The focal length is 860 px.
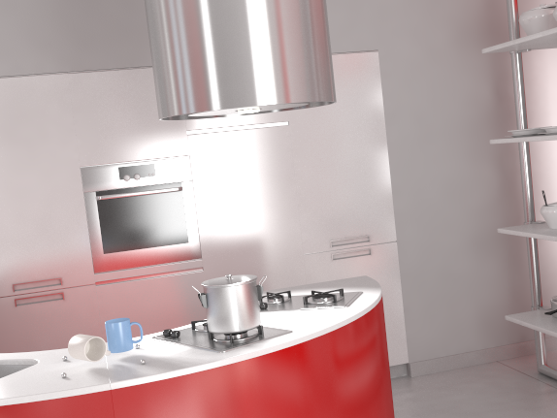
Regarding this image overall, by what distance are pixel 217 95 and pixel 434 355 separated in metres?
3.06

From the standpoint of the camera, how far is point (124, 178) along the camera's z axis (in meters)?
4.88

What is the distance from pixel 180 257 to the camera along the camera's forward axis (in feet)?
16.3

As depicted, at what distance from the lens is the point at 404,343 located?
531cm

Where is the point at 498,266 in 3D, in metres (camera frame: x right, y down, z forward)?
(1.41, 0.37, 5.44)

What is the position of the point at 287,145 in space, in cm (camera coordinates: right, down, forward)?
(6, -37, 509)

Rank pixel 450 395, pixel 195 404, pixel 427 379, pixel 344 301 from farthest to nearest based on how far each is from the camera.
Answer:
pixel 427 379, pixel 450 395, pixel 344 301, pixel 195 404

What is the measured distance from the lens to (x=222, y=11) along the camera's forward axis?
283cm

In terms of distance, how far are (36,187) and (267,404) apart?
99.2 inches

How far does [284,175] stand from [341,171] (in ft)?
1.14

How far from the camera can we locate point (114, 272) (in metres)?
4.90

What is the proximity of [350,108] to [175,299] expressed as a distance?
1.53 metres

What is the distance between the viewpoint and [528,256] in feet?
16.4

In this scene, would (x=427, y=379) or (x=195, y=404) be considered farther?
(x=427, y=379)

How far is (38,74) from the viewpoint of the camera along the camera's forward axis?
477cm

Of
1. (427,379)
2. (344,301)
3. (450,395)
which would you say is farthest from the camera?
(427,379)

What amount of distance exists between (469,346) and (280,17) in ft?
10.5

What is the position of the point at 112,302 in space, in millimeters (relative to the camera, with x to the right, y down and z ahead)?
(-926, 522, 4906)

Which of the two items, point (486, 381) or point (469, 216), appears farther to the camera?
point (469, 216)

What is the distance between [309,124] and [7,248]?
1.82 m

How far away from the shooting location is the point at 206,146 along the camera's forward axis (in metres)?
4.99

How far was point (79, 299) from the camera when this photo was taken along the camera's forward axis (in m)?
4.87
